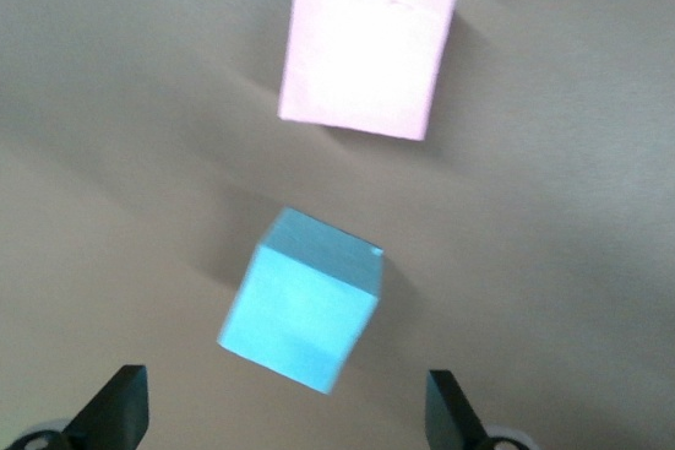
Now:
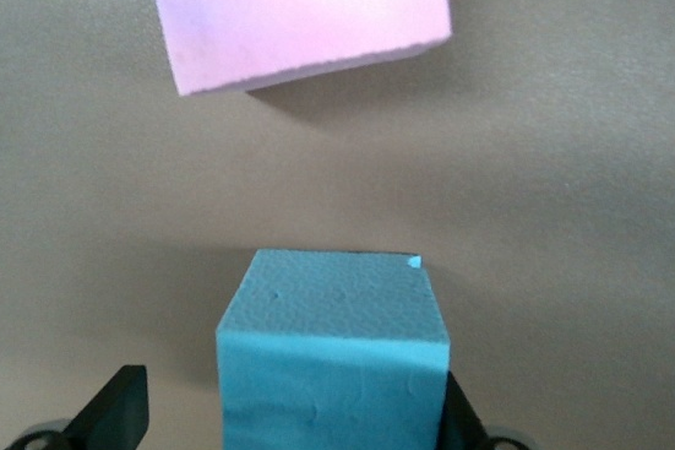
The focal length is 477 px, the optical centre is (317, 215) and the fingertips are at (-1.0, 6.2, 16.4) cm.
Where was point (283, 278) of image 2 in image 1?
[299, 230]
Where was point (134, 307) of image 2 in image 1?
[208, 215]
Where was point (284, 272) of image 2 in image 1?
[300, 227]
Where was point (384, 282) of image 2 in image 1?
[355, 255]
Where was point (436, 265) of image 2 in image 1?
[391, 259]
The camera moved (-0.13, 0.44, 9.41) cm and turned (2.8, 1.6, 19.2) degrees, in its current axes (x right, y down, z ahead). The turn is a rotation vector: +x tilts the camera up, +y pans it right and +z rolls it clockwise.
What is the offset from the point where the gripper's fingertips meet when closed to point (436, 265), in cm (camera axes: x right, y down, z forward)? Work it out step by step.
Match in image 1: (391, 259)
Lens distortion: small
Without the rotation = (391, 259) rotated by (-2.8, -1.6, -19.2) degrees = (392, 257)
Parallax in x = 392 − 436 = -44 px
Pixels from centre = 392 − 317 = 75 px
Depth = (focal length × move right − pixels from centre × move ahead) ÷ parallax = (477 × (-0.13) − 75 × 9.41) ÷ (-44) = (-62.01 − 705.75) ÷ (-44) = -767.76 ÷ (-44) = 17.4 cm
Right of the camera = (x − centre x) × depth ÷ focal length = (436 − 317) × 17.4 ÷ 477 = 4.3 cm
Down from the camera = (y − centre y) × depth ÷ focal length = (265 − 215) × 17.4 ÷ 477 = 1.8 cm
Offset = (right, down, depth) − fingertips = (4.3, 1.8, 17.4) − (-1.0, 6.2, 16.4) = (5.3, -4.4, 1.0) cm
If I closed now, would that point be between the fingertips? no
